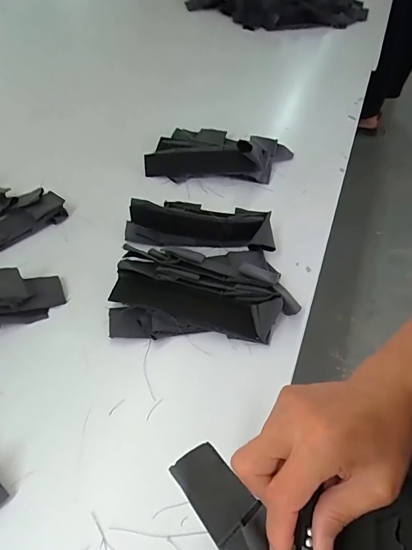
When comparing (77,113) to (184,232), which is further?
(77,113)

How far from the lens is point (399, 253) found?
5.382 ft

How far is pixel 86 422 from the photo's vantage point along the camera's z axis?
0.382 meters

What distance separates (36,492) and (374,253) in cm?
153.4

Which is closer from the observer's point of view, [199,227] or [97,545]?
[97,545]

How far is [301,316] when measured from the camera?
474 mm

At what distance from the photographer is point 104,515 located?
0.331m

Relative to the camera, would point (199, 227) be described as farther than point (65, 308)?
Yes

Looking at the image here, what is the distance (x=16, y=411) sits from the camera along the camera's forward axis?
383mm

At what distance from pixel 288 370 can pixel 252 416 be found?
69 millimetres

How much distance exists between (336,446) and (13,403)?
330mm

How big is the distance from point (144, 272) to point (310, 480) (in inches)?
12.46

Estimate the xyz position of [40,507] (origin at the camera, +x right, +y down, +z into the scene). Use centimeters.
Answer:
(-14.5, 20.2, 33.1)

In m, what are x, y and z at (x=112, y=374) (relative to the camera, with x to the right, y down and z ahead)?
(-0.102, 0.109, 0.414)

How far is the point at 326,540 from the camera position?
0.204m

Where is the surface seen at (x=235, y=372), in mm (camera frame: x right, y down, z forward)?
(33, 109, 423)

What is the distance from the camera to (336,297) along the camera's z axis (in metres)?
1.484

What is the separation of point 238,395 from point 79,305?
0.222 meters

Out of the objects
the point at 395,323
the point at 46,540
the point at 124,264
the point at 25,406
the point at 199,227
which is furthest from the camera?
the point at 395,323

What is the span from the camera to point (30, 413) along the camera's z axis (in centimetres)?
38.4

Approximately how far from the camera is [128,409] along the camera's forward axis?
1.285 feet

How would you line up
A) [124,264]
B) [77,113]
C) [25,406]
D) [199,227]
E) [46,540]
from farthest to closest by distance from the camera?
[77,113] > [199,227] > [124,264] > [25,406] > [46,540]

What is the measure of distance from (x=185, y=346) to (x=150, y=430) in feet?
0.328
